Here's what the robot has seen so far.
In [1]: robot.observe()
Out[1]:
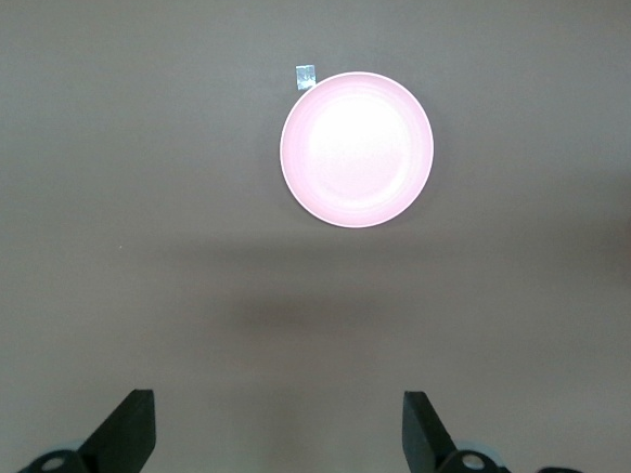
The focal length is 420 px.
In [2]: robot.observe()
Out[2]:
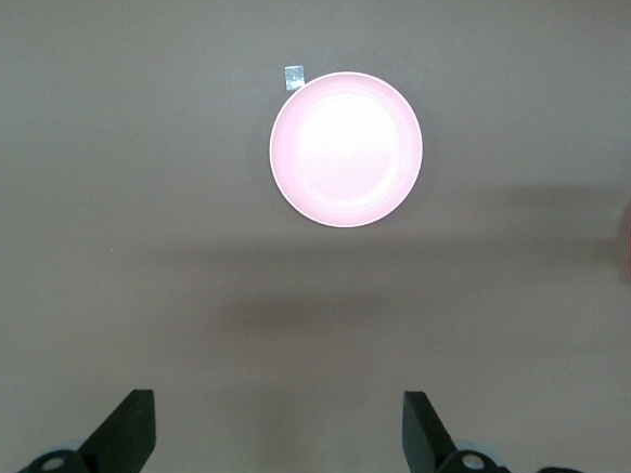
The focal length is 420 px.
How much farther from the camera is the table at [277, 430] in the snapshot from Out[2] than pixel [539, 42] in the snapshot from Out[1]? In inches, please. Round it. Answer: 4
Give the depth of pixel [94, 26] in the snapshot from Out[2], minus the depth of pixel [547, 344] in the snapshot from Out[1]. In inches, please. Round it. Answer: -4
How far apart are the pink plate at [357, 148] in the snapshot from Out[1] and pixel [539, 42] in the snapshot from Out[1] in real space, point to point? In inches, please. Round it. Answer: 11
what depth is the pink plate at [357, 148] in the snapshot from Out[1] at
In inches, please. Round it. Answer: 22
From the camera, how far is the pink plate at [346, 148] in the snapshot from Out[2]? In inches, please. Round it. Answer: 22
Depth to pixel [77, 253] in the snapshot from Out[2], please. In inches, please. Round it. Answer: 23
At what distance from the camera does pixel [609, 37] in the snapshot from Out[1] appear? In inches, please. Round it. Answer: 21
